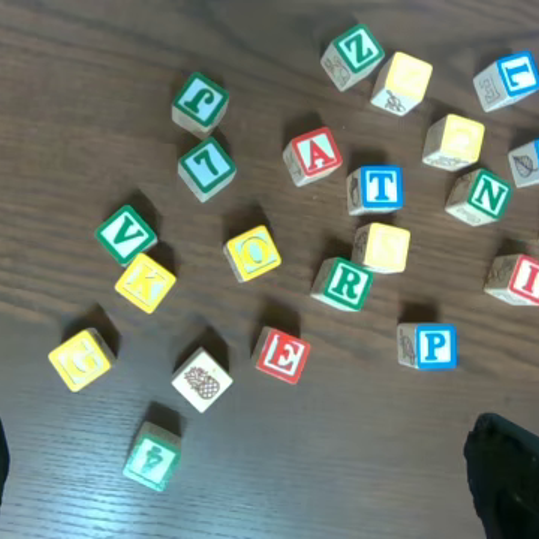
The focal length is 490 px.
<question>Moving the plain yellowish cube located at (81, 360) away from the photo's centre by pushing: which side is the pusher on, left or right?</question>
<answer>Right.</answer>
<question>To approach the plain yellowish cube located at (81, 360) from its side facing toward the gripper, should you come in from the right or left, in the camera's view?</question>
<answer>Right.</answer>
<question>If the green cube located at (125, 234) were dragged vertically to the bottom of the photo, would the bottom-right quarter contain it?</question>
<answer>No.</answer>
